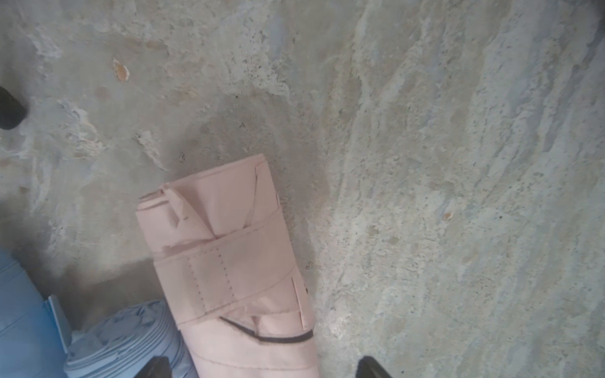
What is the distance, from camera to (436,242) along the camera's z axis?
0.176 m

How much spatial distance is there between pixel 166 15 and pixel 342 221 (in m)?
0.147

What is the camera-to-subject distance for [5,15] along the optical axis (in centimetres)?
13.1

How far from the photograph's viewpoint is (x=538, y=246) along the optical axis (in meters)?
0.185

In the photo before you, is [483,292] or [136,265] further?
[483,292]

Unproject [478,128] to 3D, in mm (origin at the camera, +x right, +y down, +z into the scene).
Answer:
(97, -31, 175)

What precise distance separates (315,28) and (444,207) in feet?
0.400

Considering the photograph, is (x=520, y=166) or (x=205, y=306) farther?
(x=520, y=166)

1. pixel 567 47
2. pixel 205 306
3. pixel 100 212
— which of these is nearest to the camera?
pixel 205 306

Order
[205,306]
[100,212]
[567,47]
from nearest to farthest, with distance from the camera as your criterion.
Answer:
[205,306] < [100,212] < [567,47]

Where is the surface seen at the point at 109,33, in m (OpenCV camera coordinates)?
(-0.108, -0.080, 0.141)

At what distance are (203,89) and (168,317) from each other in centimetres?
12.2

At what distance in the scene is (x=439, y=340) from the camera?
0.594ft

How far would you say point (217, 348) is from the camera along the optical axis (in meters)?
0.121

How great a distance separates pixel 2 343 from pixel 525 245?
0.294 m

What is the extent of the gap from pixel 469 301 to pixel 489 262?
0.084ft

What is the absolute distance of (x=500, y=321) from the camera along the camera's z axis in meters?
0.186

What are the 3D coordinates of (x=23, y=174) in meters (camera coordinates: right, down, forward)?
(-0.165, -0.009, 0.135)

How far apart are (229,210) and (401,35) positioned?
0.131 meters

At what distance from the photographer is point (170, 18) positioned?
0.146 m

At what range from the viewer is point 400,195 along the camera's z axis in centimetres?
17.1

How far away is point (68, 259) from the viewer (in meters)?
0.142

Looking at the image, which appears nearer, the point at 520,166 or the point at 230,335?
the point at 230,335
